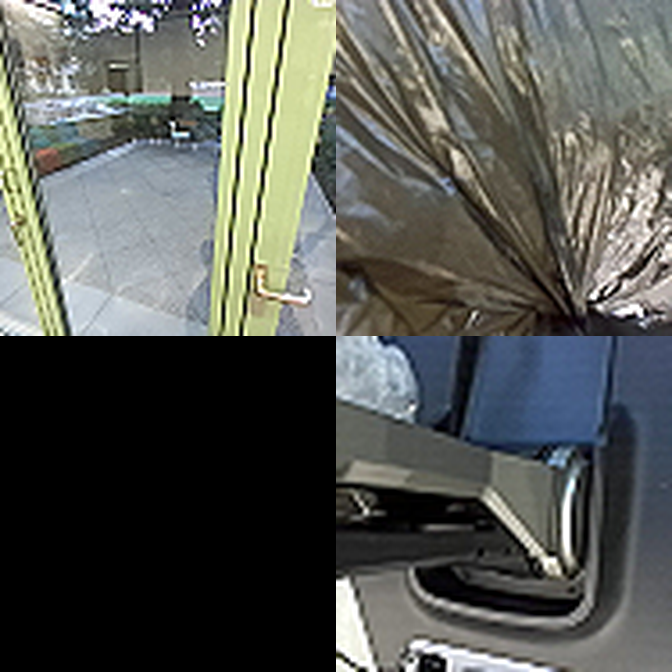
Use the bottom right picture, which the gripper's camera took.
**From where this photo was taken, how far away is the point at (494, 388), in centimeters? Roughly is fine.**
Approx. 50 centimeters

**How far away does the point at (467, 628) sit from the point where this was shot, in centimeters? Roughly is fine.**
Approx. 46 centimeters

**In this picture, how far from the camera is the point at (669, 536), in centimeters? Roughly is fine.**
Approx. 37 centimeters

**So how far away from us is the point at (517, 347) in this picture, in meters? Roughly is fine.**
Approx. 0.49 meters

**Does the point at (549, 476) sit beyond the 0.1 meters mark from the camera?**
Yes

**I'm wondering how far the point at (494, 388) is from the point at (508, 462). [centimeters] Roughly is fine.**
Approx. 23 centimeters

